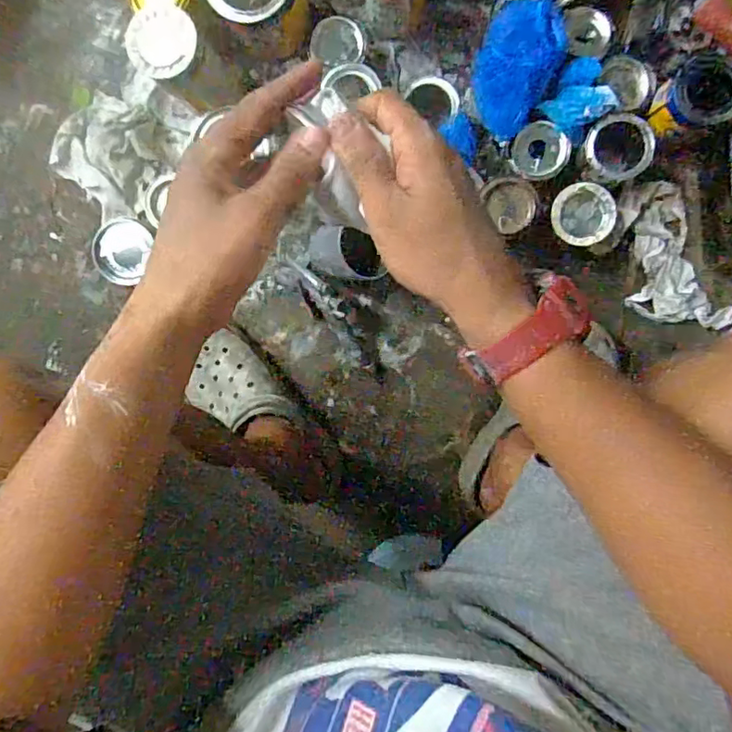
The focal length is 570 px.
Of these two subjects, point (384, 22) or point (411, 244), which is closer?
point (411, 244)

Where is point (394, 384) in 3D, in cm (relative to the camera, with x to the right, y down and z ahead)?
(3.9, 2.3, 78.9)

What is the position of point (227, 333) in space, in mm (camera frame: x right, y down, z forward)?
(-185, -46, 756)

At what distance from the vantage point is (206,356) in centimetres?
76.2

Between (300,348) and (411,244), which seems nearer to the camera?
(411,244)

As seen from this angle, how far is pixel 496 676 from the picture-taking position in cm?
37.7

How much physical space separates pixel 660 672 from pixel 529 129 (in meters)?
0.554

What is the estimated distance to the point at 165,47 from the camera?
548 millimetres

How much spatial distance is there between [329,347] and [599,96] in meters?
0.455

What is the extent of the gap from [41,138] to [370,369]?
569 mm

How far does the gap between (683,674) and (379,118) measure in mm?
385

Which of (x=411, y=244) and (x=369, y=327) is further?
(x=369, y=327)

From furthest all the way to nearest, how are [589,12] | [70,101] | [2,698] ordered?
[70,101] → [589,12] → [2,698]

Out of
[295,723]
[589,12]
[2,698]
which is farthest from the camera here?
[589,12]

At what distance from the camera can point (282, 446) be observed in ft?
2.306

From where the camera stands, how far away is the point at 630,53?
2.154 feet

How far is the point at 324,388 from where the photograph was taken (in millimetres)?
806

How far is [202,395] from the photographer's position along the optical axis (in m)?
0.772

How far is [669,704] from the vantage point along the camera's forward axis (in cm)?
37.2

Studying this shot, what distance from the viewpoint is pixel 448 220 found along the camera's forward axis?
0.298 metres

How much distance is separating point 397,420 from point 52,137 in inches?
24.62

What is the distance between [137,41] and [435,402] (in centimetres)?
54.9

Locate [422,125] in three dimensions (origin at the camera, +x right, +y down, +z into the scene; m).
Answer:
(0.031, -0.131, 0.299)
